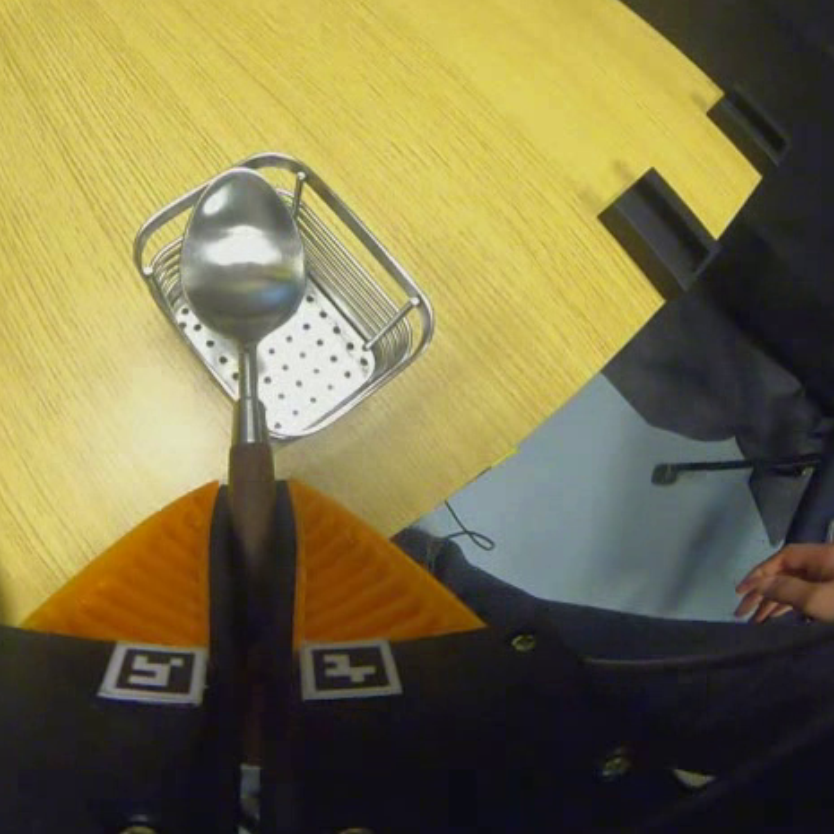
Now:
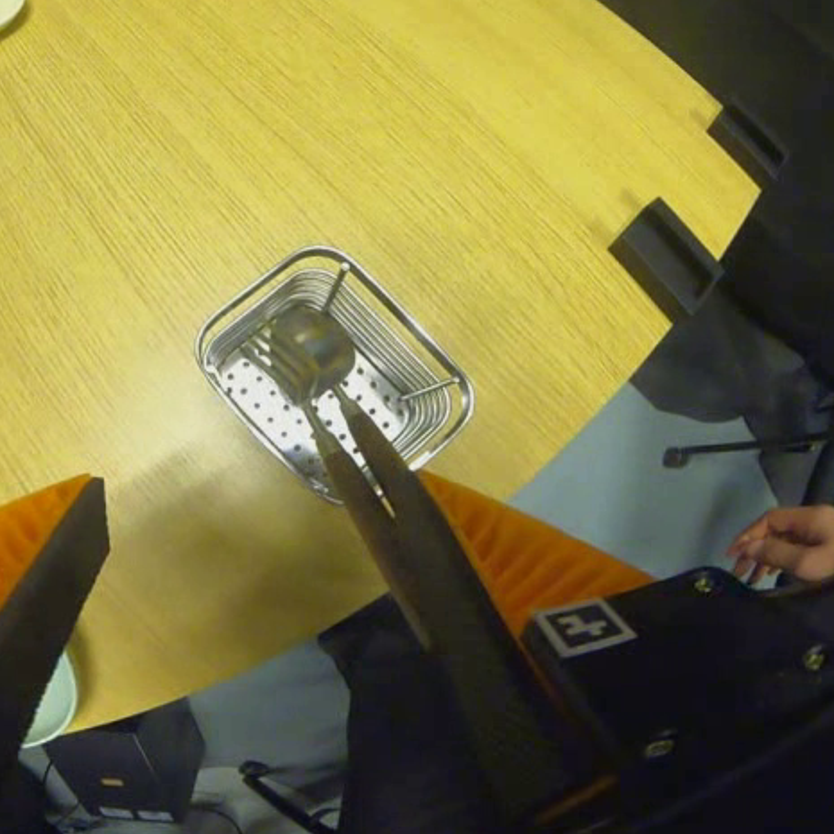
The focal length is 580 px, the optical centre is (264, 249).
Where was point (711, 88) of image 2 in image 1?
[712, 75]
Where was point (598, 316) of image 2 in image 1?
[584, 285]
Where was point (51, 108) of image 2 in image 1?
[39, 52]
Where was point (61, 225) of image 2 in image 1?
[34, 158]
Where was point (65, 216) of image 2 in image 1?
[38, 150]
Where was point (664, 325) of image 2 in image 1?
[655, 301]
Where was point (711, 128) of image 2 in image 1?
[711, 111]
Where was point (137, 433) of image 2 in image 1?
[79, 362]
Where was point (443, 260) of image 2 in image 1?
[420, 212]
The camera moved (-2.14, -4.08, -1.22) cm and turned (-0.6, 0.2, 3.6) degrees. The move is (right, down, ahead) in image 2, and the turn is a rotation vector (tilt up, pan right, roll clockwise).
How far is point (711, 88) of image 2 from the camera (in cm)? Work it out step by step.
Same point in image 1: (712, 75)
Lens distortion: too large to triangulate
Estimated depth ≈ 40.3 cm
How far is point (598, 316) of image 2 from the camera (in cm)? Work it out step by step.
Same point in image 1: (584, 285)
Lens distortion: too large to triangulate
Estimated depth ≈ 31.7 cm
